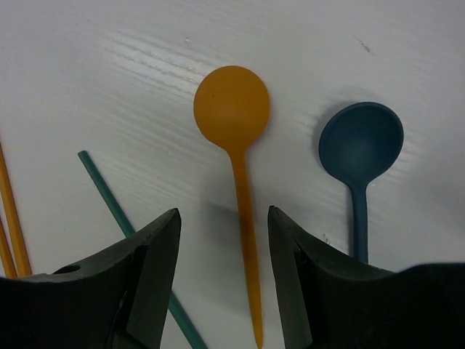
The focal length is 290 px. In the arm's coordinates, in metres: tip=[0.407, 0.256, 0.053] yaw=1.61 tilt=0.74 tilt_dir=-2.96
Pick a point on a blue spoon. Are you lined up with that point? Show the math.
Blue spoon: pixel (361, 142)
Spot straight below the gripper: (229, 204)
Error right in the picture: about 0.068 m
Error up in the picture: about 0.036 m
Picture right, in the arm's axes = (cos(yaw), sin(yaw)) = (cos(1.61), sin(1.61)) = (-0.039, 0.999)
Picture up, in the arm's axes = (-sin(yaw), cos(yaw)) = (-0.999, -0.039)
Move = error right * picture right + error up * picture up = 0.068 * (-0.039, 0.999) + 0.036 * (-0.999, -0.039) = (-0.039, 0.067) m
Target = tip + move = (0.407, 0.256) + (-0.039, 0.067) = (0.368, 0.323) m
Distance to move = sqrt((-0.039)^2 + 0.067^2) = 0.078 m
Lined up (within 0.02 m)? 0.078 >= 0.02, so no
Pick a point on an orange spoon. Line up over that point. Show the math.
Orange spoon: pixel (232, 109)
Spot straight below the gripper: (229, 204)
Error right in the picture: about 0.004 m
Error up in the picture: about 0.054 m
Picture right, in the arm's axes = (cos(yaw), sin(yaw)) = (cos(1.61), sin(1.61)) = (-0.039, 0.999)
Picture up, in the arm's axes = (-sin(yaw), cos(yaw)) = (-0.999, -0.039)
Move = error right * picture right + error up * picture up = 0.004 * (-0.039, 0.999) + 0.054 * (-0.999, -0.039) = (-0.054, 0.002) m
Target = tip + move = (0.407, 0.256) + (-0.054, 0.002) = (0.353, 0.258) m
Distance to move = sqrt((-0.054)^2 + 0.002^2) = 0.054 m
Lined up before the move (within 0.02 m)? 0.054 >= 0.02, so no
